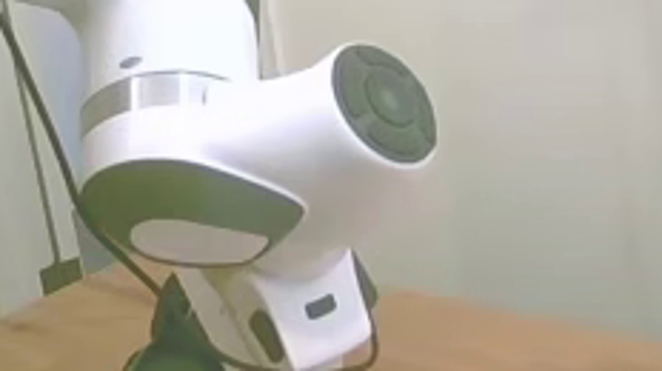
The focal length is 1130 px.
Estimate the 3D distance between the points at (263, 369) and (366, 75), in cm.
22.8
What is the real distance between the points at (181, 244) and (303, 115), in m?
0.09
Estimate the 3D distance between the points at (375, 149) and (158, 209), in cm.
10.7
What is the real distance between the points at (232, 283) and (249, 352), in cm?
7.0
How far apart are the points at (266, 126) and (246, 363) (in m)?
0.22
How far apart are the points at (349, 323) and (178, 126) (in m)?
0.19
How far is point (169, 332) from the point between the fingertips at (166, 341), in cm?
3.5
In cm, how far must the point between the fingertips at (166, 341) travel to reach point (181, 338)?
4.7
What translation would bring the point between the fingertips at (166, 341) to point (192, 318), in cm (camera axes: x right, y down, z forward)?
2.7, -2.8, -6.3
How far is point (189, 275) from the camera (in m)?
0.73
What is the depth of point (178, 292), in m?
0.77
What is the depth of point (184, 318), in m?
0.77
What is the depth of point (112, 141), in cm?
53.8
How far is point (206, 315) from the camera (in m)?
0.73
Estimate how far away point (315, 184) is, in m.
0.56
